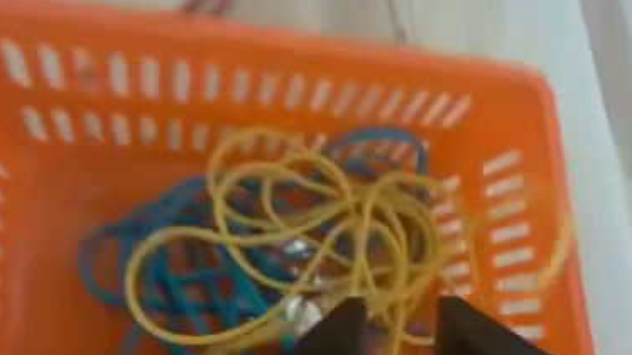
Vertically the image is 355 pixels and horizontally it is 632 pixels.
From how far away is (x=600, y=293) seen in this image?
206 millimetres

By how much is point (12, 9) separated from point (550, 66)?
0.659 feet

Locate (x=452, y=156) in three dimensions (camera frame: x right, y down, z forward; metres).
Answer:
(0.043, -0.007, 0.172)

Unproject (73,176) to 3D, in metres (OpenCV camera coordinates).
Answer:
(-0.068, 0.000, 0.159)

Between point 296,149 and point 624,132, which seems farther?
point 624,132

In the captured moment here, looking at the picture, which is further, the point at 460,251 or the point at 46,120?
the point at 460,251

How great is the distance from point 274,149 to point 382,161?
0.036 metres

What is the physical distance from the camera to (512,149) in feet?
0.505

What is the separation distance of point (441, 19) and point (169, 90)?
0.127m

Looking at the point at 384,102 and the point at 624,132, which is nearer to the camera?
the point at 384,102

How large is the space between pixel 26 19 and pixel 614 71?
23.4 cm

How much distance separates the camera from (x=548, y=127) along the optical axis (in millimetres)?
146

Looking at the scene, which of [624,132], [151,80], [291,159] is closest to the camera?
[151,80]

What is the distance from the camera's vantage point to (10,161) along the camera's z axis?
150 millimetres

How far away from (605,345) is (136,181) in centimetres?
18.0

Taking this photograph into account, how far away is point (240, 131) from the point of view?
15.9 cm

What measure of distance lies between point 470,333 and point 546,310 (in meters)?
0.066

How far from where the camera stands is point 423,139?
16.9cm

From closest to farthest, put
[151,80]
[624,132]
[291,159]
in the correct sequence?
[151,80] < [291,159] < [624,132]

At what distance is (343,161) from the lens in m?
0.175

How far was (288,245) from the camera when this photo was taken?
0.519 feet

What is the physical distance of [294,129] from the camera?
161mm

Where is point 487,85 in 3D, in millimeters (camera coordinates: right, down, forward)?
(47, -25, 148)
